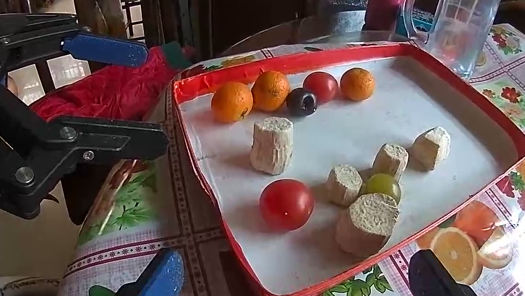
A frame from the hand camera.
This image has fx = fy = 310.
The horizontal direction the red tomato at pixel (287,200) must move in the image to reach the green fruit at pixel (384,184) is right.
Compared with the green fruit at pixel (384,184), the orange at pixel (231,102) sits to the left in the photo.
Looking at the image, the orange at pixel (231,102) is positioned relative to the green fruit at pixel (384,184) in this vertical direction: up.
